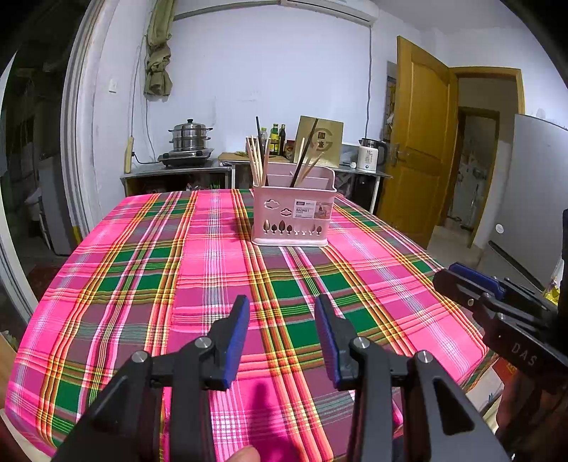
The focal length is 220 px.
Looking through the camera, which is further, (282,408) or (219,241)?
(219,241)

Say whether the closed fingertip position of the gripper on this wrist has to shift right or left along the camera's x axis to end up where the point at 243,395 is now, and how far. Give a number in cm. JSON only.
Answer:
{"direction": "left", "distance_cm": 3.3}

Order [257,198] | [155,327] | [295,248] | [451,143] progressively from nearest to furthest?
[155,327]
[257,198]
[295,248]
[451,143]

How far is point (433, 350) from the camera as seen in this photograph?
20.0 cm

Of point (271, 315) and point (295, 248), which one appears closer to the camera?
point (271, 315)

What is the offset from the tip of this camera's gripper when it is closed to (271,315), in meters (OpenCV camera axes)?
(-0.011, 0.050, 0.121)

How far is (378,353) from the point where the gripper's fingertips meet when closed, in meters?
0.07

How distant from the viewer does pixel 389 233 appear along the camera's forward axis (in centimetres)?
48.9

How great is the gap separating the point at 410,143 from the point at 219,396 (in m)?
1.87

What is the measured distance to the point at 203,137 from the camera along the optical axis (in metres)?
1.26

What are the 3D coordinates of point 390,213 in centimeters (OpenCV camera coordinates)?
(89.6, -25.0, 161.8)

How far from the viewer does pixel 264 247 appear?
0.39 meters

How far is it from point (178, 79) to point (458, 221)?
170.28 inches

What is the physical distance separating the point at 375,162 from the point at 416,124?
579 mm

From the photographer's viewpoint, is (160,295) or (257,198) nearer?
(160,295)

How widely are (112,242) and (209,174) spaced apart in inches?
39.65

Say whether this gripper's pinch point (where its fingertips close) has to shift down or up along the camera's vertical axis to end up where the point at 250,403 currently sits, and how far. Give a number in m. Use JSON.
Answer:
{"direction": "down", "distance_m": 0.103}

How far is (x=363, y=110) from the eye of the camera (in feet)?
5.05

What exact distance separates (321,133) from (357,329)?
4.092ft

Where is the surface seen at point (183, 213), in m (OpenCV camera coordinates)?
(-0.244, -0.078, 0.507)

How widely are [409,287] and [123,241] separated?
1.777 feet

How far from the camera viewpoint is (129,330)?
195mm

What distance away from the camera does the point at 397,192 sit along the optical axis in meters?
1.54

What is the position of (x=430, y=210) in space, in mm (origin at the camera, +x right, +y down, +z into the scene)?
(1451, -326, 1734)

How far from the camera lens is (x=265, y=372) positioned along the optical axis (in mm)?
184

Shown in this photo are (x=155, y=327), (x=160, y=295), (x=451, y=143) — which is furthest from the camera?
(x=451, y=143)

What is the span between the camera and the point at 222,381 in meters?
0.06
